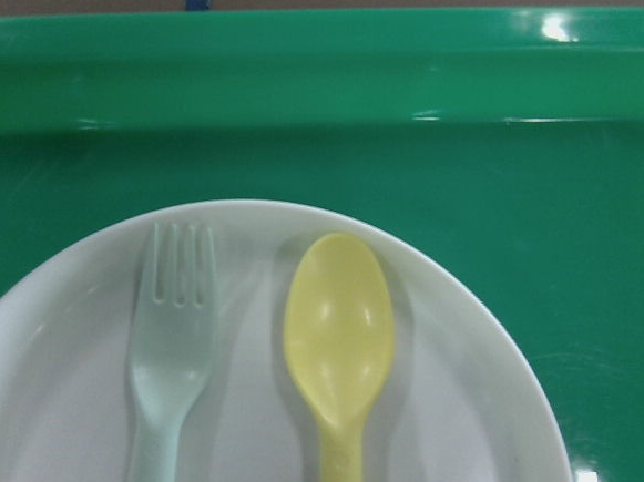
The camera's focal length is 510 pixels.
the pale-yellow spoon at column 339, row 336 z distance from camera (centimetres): 16
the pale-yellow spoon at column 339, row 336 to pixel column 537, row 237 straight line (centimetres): 8
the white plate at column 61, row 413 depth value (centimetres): 16
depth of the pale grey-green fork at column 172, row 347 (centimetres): 16
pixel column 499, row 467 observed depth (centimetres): 16
